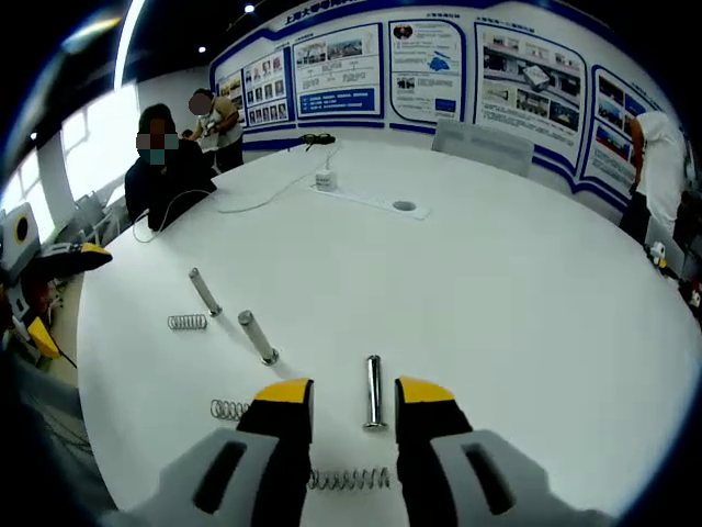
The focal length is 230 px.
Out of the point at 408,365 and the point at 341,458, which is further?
the point at 408,365

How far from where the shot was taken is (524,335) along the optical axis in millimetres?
181

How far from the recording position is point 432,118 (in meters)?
1.591

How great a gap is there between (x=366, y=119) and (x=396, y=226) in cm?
215.9

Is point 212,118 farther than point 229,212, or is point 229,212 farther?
point 212,118

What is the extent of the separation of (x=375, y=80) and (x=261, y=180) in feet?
6.313

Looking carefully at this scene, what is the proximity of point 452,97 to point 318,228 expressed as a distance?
75.52 inches

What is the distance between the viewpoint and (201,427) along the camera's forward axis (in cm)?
12.3

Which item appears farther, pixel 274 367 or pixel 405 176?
pixel 405 176

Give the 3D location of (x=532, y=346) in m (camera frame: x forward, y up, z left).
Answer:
(0.170, -0.074, -0.176)

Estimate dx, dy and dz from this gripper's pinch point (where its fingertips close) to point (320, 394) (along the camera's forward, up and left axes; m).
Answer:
(0.031, -0.031, 0.030)

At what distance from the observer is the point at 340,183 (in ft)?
1.587

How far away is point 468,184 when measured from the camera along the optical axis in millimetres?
498

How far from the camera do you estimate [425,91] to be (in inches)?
57.54

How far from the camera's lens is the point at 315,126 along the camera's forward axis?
2.298 metres

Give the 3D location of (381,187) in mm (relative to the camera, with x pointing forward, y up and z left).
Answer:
(462, 179, -55)

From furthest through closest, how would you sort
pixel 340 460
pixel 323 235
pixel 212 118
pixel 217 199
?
pixel 212 118 > pixel 217 199 > pixel 323 235 > pixel 340 460

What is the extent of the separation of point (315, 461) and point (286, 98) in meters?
3.234

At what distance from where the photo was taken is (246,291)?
242 millimetres

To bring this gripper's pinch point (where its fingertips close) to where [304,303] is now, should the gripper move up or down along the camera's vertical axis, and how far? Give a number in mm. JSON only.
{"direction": "up", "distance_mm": 30}

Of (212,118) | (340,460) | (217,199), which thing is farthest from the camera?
(212,118)

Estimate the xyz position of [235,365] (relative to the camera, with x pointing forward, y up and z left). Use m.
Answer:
(0.173, -0.082, 0.106)

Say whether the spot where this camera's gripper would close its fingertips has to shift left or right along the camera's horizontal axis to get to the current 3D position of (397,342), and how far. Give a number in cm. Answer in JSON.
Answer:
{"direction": "right", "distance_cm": 3.3}

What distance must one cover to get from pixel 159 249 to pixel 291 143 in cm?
290.9

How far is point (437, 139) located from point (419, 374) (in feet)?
3.215

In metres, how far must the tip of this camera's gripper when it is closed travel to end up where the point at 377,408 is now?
0.038

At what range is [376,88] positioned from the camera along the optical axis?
1.656 m
